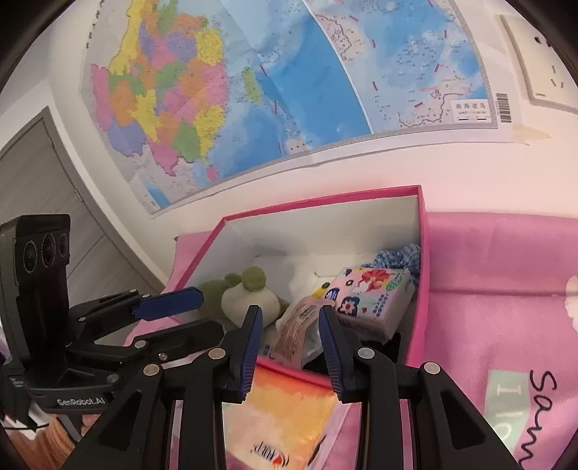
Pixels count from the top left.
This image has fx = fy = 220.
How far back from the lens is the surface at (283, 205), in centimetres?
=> 26.3 cm
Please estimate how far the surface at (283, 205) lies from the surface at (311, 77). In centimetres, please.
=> 15.3 cm
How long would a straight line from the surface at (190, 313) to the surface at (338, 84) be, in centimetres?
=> 30.8 cm
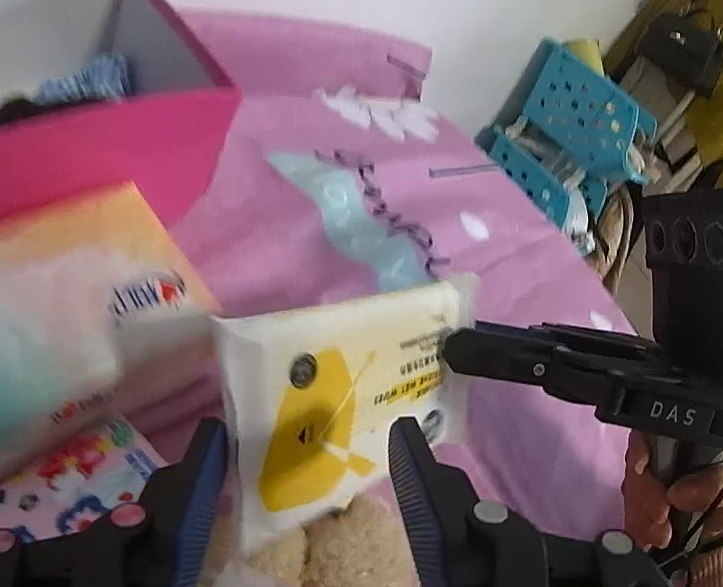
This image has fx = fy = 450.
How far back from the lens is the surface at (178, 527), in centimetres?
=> 6.9 cm
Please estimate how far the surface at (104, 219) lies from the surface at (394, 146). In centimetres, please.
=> 29.8 cm
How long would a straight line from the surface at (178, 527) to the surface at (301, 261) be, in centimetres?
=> 20.3 cm
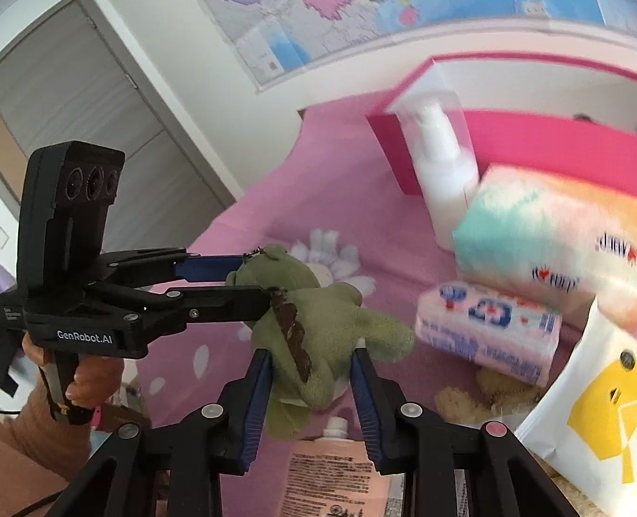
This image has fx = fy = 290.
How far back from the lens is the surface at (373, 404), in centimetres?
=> 7.6 cm
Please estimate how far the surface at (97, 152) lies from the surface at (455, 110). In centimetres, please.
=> 21.4 cm
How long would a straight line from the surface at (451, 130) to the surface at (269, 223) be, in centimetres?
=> 26.5 cm
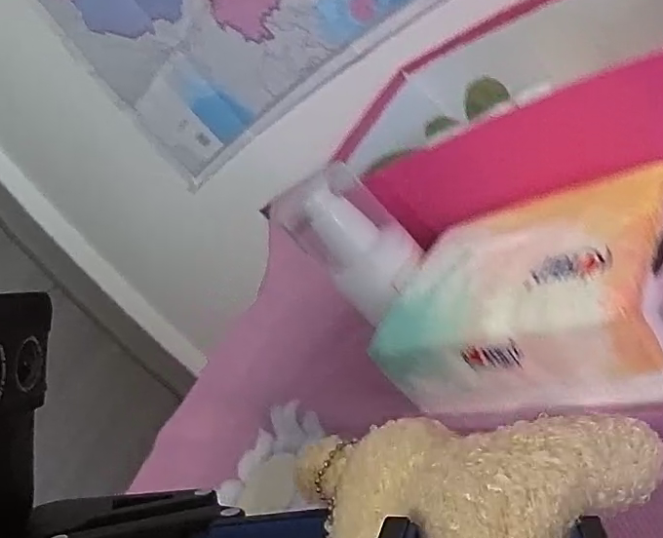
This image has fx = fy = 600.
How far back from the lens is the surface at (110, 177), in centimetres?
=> 111.1 cm
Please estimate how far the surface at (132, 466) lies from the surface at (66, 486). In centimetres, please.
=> 18.7 cm
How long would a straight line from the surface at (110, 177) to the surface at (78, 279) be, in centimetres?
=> 47.4 cm
